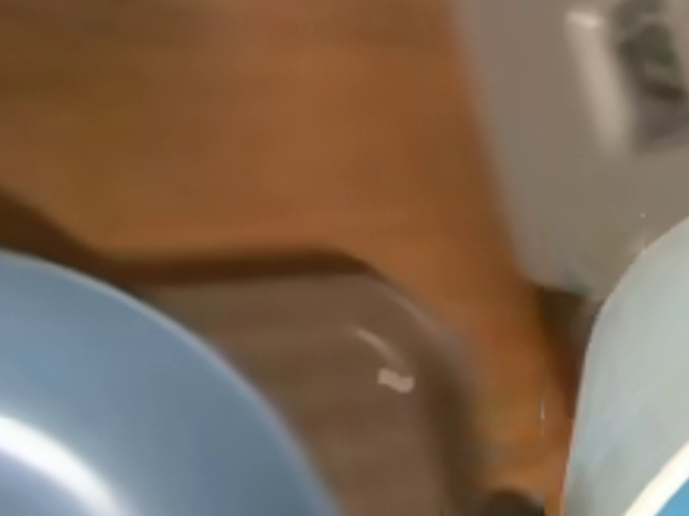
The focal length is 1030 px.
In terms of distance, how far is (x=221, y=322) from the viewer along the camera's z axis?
0.324m

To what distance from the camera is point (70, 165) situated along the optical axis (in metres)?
0.312

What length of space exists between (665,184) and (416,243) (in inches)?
3.78

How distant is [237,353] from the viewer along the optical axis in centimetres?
32.6

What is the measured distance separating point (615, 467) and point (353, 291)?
27.6 cm

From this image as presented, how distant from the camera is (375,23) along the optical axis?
16.09 inches

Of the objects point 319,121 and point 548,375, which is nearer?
point 319,121

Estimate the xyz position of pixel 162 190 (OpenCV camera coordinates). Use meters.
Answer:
(-0.054, -0.021, 0.329)

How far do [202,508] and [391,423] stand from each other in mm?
95

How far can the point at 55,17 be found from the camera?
0.321 meters

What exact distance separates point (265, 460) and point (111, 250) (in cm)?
8.4

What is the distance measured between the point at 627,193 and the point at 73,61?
0.196 meters

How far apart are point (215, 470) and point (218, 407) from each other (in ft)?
0.055

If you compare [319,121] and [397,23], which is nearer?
[319,121]

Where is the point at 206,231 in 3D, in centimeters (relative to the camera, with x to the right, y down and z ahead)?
(-4.1, -0.9, 33.4)

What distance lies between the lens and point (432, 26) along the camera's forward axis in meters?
0.430

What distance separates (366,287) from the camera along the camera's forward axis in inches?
14.07

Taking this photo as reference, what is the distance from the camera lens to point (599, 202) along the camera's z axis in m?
0.386

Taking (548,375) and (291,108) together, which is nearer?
(291,108)

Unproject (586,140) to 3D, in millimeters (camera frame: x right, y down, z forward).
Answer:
(95, -46, 389)

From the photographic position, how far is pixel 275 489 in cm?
26.8
